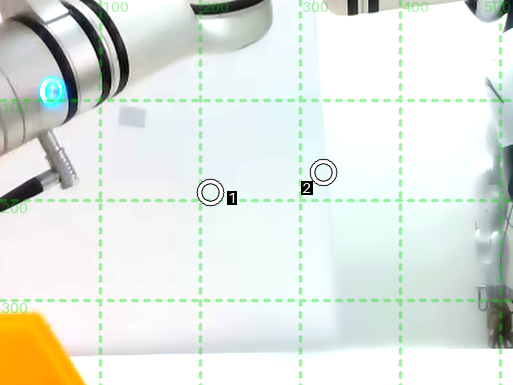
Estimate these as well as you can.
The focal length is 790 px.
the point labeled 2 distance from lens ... 80.8 centimetres.
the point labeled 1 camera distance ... 82.3 centimetres.
